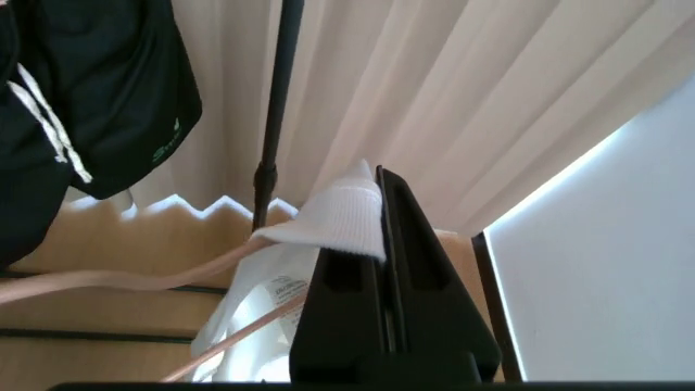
**Distance of the spot at (116, 353) from camera < 160 centimetres?
1) Yes 2) No**
1) Yes

**Which one's further back, the spot at (197, 209) or the spot at (50, 351)?
1) the spot at (197, 209) 2) the spot at (50, 351)**
1) the spot at (197, 209)

**How much deeper does the spot at (181, 262) sit in the image than the spot at (110, 46)?
1) 131.8 centimetres 2) 19.1 centimetres 3) 36.4 centimetres 4) 69.2 centimetres**
4) 69.2 centimetres

**Give an estimate of the distance between the spot at (116, 353) and the spot at (197, 209).
1) 150.8 centimetres 2) 264.6 centimetres 3) 85.9 centimetres 4) 48.9 centimetres**
4) 48.9 centimetres

**From this vantage point, how far off is the spot at (162, 234)?
1) 41.5 centimetres 2) 68.6 centimetres 3) 113.4 centimetres**
3) 113.4 centimetres

**Find the distance between the spot at (50, 351) and the spot at (181, 262).
1) 37.9 centimetres 2) 98.5 centimetres 3) 23.5 centimetres 4) 61.1 centimetres**
1) 37.9 centimetres

**How far back from the lens is the spot at (33, 163)?
1) 29.4 centimetres 2) 88.7 centimetres 3) 61.4 centimetres 4) 42.4 centimetres**
4) 42.4 centimetres

